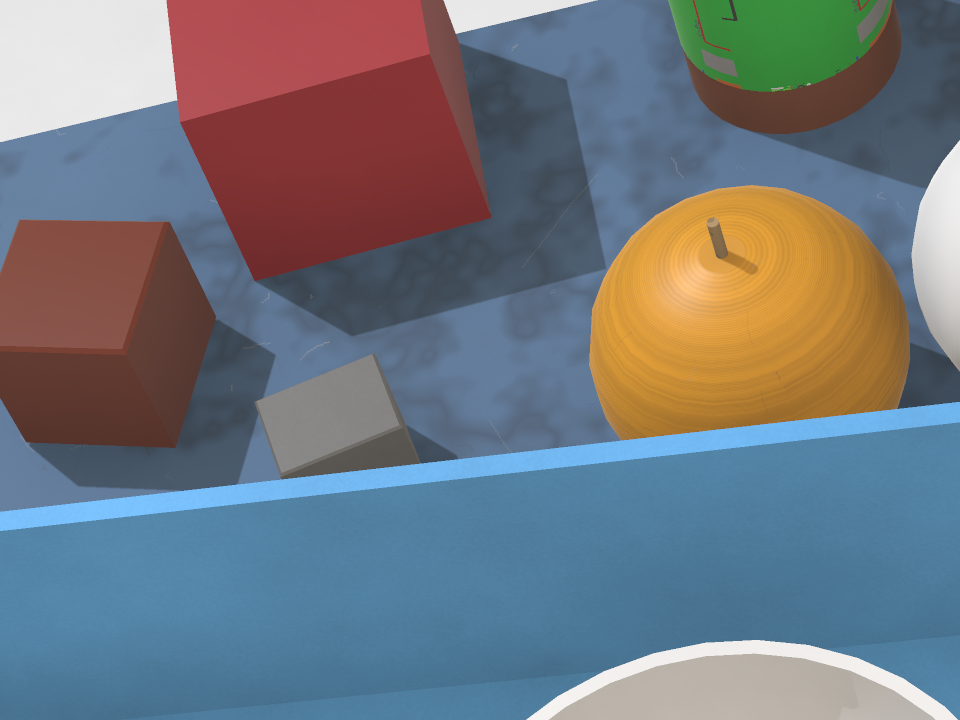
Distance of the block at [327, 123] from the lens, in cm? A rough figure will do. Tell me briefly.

The block at [327, 123] sits about 76 cm away.

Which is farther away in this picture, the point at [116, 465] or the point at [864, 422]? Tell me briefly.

The point at [116, 465] is farther.

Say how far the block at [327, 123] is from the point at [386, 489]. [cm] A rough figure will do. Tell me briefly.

Around 13 cm.

